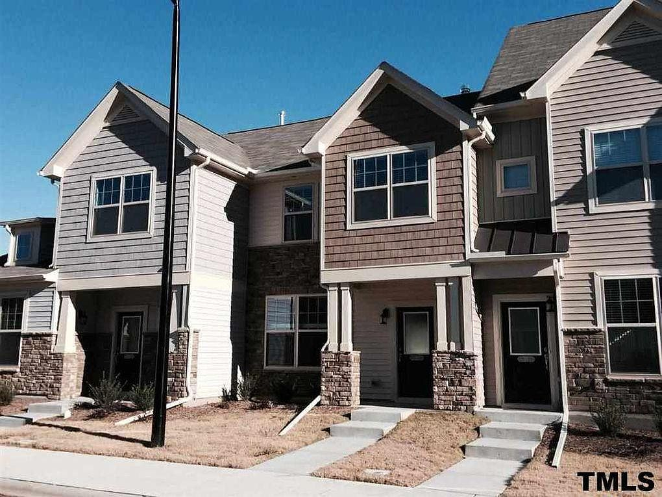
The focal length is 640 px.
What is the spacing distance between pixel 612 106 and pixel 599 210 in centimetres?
216

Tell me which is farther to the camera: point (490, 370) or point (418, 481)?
point (490, 370)

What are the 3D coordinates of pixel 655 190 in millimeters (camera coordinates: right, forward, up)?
(6185, 12141, 1114)

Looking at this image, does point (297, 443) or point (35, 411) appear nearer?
point (297, 443)

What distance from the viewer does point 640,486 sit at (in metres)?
7.84

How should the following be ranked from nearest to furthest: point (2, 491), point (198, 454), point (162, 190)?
1. point (2, 491)
2. point (198, 454)
3. point (162, 190)

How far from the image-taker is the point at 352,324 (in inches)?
615

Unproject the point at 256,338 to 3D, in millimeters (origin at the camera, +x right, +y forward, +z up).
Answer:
(-1985, 17000, -2410)

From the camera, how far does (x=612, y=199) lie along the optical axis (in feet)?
40.8

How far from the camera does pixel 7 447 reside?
11016 millimetres

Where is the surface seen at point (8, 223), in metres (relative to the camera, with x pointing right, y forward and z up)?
(-9.74, 19.19, 0.76)

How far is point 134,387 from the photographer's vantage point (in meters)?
14.8

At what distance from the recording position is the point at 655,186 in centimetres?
1216

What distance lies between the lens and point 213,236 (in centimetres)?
1616

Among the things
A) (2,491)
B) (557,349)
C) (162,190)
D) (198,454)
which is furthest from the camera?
(162,190)

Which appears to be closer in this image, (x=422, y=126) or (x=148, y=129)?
(x=422, y=126)

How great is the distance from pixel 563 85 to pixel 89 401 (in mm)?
13261

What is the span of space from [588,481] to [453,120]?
787cm

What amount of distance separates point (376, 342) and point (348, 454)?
5323mm

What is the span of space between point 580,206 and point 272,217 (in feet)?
26.6

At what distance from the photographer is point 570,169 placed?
42.2 ft

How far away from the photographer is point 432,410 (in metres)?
12.7

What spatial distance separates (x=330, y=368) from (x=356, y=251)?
2646 mm
